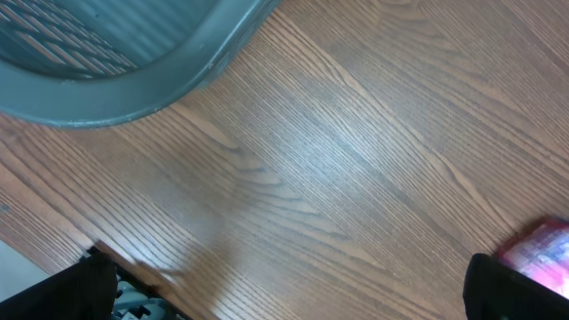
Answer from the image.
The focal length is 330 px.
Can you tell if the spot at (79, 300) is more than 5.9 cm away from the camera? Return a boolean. True
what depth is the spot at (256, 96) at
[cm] About 41.2 cm
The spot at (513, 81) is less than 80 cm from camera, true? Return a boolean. True
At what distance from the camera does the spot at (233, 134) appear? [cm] About 41.3 cm
